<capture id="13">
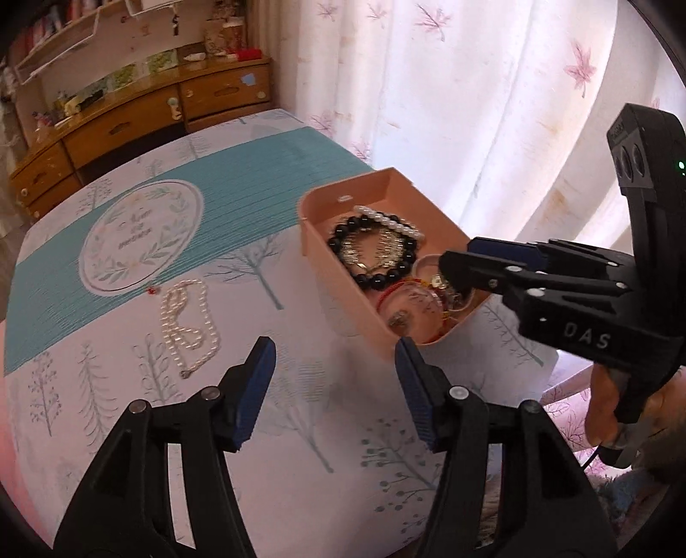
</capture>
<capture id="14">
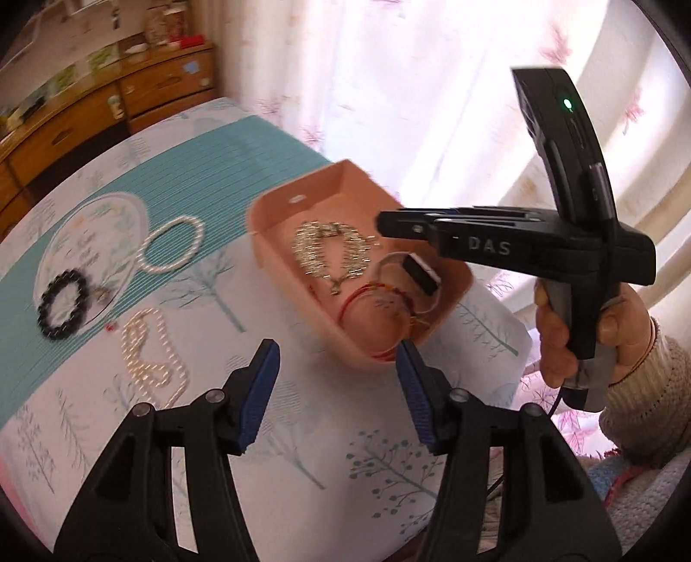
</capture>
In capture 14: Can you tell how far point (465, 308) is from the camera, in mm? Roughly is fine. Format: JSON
{"value_mm": 238}

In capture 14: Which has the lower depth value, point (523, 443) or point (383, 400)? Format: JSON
{"value": "point (523, 443)"}

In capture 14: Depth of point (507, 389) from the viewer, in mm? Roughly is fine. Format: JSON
{"value_mm": 197}

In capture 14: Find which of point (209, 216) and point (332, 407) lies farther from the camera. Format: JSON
{"value": "point (209, 216)"}

